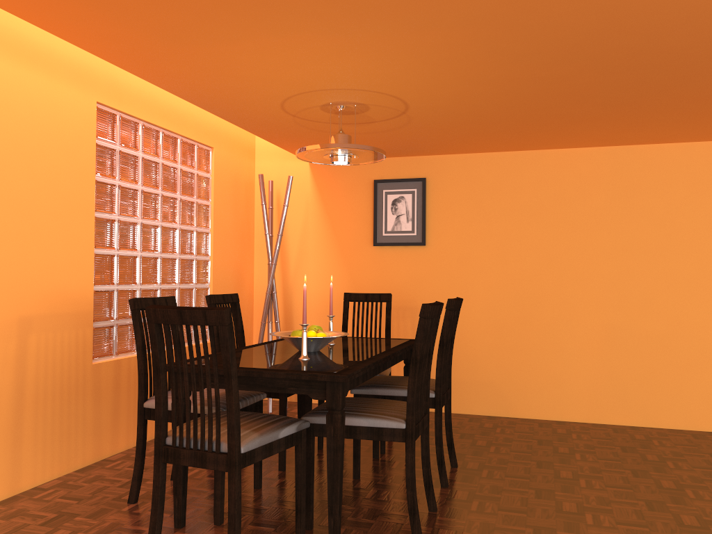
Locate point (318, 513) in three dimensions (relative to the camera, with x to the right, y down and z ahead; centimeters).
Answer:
(-14, 93, 232)

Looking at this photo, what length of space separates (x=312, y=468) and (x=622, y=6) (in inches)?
71.2

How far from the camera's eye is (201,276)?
387 centimetres

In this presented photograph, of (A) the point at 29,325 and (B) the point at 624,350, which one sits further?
(B) the point at 624,350

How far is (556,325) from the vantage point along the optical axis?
389cm

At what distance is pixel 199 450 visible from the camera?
182 cm

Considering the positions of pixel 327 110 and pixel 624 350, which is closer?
pixel 327 110

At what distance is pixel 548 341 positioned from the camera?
390cm

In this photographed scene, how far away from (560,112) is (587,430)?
185 centimetres

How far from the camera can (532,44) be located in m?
2.18

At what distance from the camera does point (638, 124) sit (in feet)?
10.7

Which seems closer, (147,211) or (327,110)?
(327,110)

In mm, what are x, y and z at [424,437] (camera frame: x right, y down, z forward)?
(261, 647, 2346)

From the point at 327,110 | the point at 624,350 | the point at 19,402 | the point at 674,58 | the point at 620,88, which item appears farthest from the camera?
the point at 624,350

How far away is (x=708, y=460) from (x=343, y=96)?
8.22 feet

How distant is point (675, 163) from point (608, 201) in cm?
43

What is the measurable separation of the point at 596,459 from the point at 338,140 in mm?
2010

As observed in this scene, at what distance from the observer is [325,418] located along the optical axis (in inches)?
84.7

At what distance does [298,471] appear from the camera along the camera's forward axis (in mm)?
2080

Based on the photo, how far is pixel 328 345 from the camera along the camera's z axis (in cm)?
281

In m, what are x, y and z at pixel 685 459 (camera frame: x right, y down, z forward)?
(1.63, 0.95, 3.05)

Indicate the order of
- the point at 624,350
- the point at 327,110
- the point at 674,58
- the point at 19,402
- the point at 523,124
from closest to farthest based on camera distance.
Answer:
the point at 674,58, the point at 19,402, the point at 327,110, the point at 523,124, the point at 624,350

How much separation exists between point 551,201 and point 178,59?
8.21 feet
